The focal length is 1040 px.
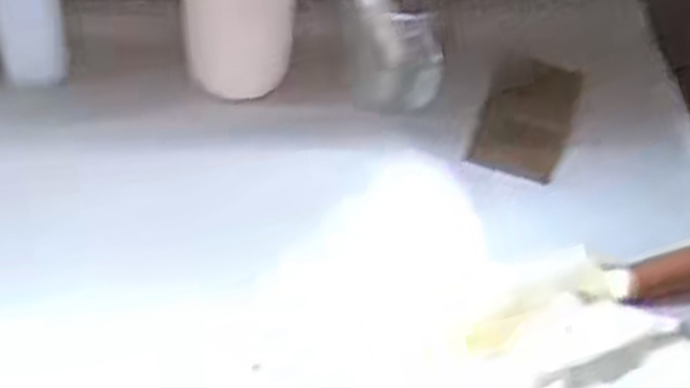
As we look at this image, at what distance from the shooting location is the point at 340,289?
66.2 cm

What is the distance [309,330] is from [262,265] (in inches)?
2.07

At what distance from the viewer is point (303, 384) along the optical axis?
2.175 feet

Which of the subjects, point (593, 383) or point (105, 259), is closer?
point (593, 383)

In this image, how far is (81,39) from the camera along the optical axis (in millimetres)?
670

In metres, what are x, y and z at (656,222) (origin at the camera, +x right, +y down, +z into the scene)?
(0.189, 0.018, 0.639)

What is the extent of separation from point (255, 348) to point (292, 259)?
0.209ft

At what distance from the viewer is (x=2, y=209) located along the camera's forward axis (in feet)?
2.182

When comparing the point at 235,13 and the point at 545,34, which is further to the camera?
the point at 545,34

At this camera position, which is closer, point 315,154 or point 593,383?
point 593,383

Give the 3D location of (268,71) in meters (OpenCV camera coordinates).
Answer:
(-0.050, -0.078, 0.671)

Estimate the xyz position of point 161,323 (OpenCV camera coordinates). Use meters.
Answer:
(-0.121, 0.085, 0.677)

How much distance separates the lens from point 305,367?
664 mm

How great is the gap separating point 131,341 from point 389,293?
0.568ft

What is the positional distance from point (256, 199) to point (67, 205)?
0.406 ft

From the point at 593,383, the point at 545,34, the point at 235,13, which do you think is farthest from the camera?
the point at 545,34

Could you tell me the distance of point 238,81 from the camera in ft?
2.192

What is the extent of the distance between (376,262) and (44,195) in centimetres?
22.0

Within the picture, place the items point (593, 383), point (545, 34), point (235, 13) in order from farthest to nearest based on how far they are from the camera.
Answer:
point (545, 34) → point (235, 13) → point (593, 383)

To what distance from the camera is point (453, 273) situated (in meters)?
0.636

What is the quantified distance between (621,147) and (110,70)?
1.099 ft

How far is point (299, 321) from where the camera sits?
2.195ft

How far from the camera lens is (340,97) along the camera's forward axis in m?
0.673
